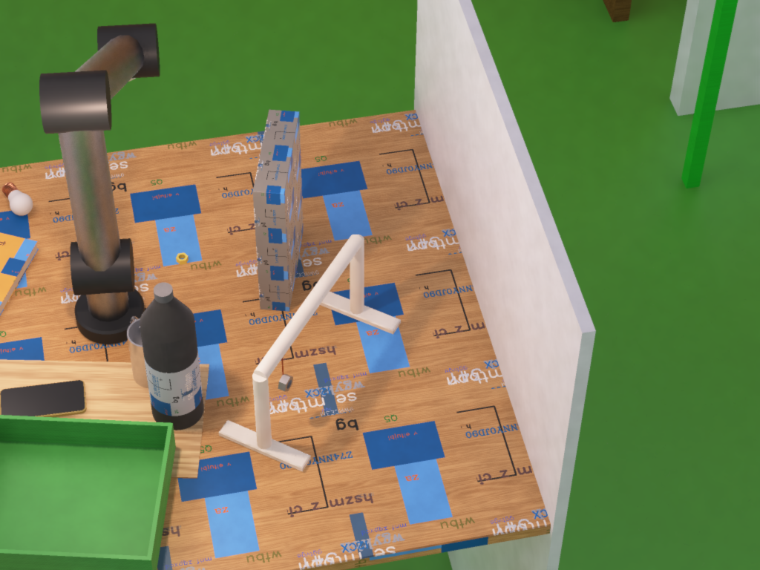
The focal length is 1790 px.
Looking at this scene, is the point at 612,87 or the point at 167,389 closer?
the point at 167,389

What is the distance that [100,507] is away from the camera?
2900 millimetres

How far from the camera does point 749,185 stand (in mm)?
4724

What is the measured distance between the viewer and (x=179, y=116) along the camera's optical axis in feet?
15.995

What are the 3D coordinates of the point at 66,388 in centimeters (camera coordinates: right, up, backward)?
(-53.6, -17.7, -305.2)

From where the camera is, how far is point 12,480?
2.932m

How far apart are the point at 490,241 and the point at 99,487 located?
0.768 meters

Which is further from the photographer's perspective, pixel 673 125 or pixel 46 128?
pixel 673 125

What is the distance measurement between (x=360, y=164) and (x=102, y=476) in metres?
0.846

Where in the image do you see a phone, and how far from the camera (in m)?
(44, 399), 3.036 m

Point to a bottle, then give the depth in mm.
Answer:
(171,360), 2865 mm

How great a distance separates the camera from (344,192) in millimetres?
3379

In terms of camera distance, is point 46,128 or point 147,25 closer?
point 46,128

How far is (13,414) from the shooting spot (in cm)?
301.5

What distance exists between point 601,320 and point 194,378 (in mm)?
1711

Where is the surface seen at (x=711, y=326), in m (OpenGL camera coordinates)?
(0.817, -0.103, -4.404)

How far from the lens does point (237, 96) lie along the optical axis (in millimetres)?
4930

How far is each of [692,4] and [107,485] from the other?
2.372 m

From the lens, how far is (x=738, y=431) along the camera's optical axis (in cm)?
419.4
